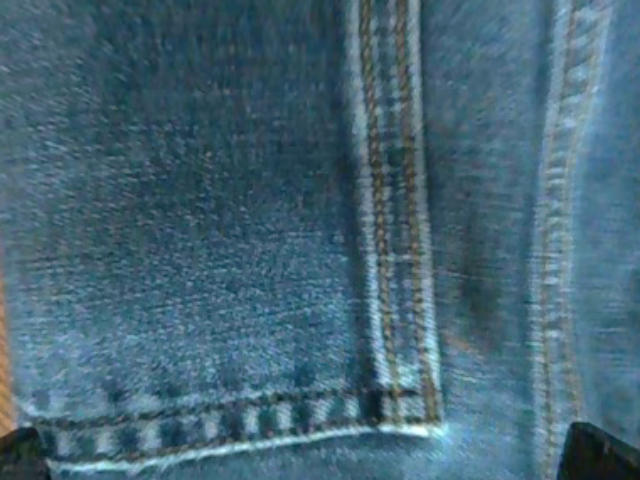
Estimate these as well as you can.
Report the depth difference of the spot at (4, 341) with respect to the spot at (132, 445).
It's 24 mm deeper.
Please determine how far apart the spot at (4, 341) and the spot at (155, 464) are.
Somewhere around 52 mm.
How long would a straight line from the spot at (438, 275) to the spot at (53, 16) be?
I'd say 87 mm.
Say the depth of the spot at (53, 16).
The camera is 94 mm from the spot at (53, 16).
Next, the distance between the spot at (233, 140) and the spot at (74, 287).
Around 40 mm, point to point.
